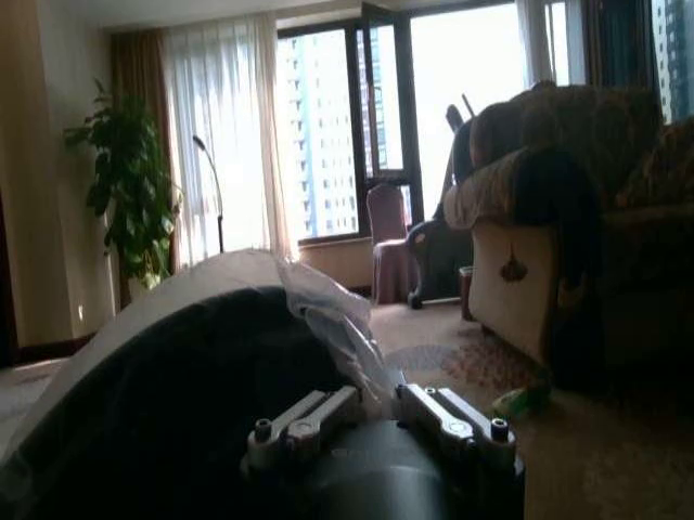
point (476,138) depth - 182.0 centimetres
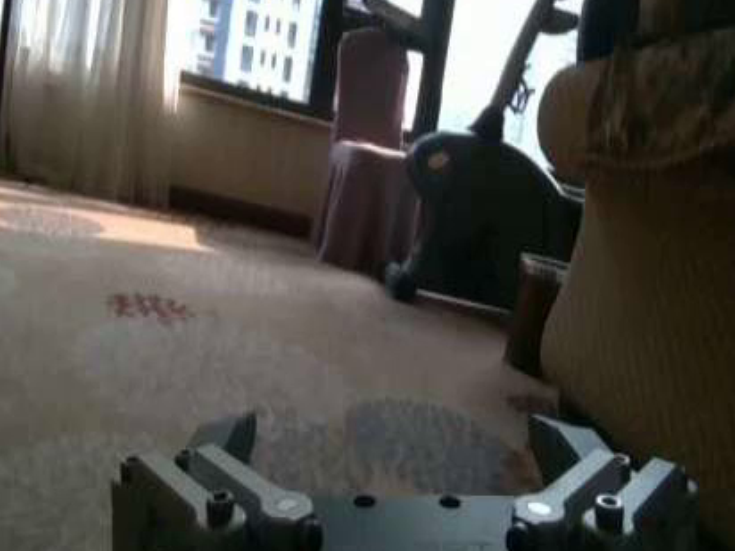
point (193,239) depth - 233.3 centimetres
